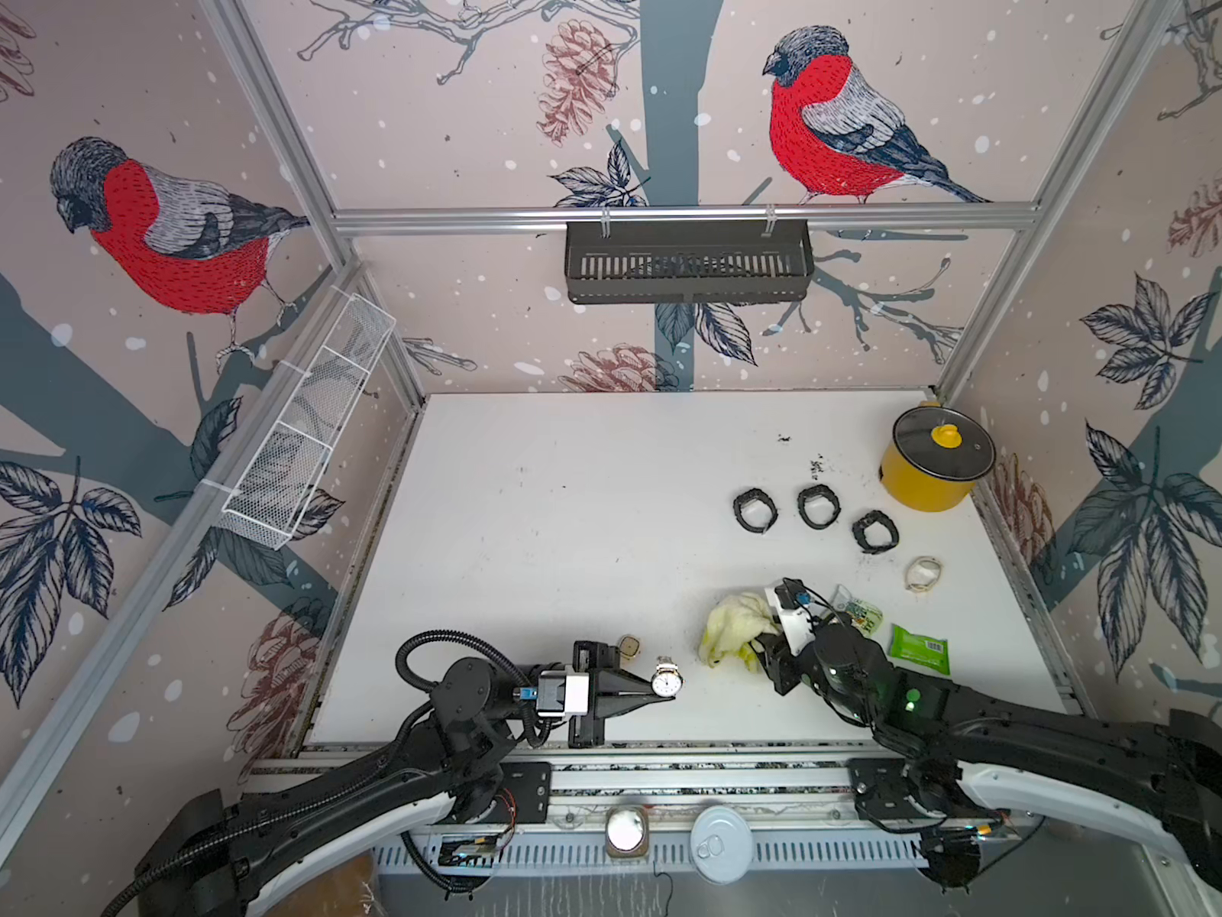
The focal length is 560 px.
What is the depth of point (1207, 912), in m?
0.678
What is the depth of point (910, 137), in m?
0.877
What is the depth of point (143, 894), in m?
0.462
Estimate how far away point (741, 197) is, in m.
0.964
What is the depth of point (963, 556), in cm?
99.7
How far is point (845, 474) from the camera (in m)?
1.098
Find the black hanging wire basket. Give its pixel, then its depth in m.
(643, 263), 1.083 m
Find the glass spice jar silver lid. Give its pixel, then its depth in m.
(627, 824), 0.635 m
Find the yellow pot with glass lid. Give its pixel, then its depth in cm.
(932, 456), 98.5 cm
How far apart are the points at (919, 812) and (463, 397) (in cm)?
110.7
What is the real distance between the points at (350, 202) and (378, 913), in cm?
101.5
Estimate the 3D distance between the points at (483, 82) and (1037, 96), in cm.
82.2
